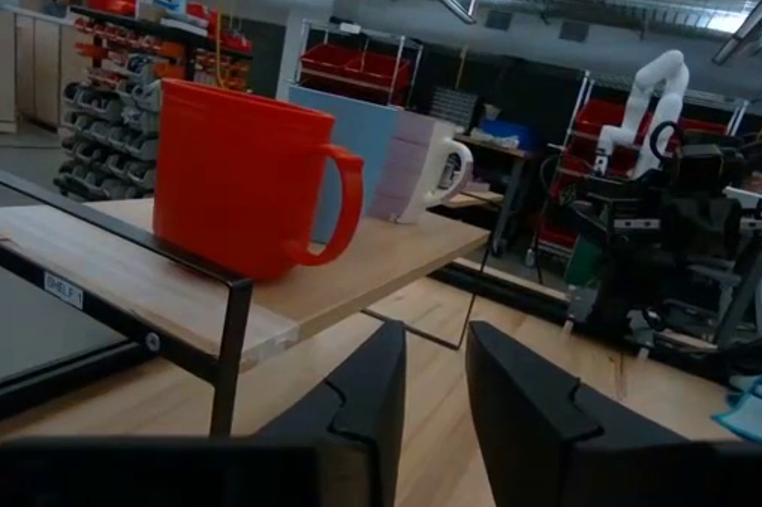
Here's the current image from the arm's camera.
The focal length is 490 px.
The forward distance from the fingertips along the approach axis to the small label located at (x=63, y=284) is 10.0 centimeters.
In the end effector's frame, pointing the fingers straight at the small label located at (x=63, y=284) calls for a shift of 16.0 centimeters left and 2.5 centimeters down.
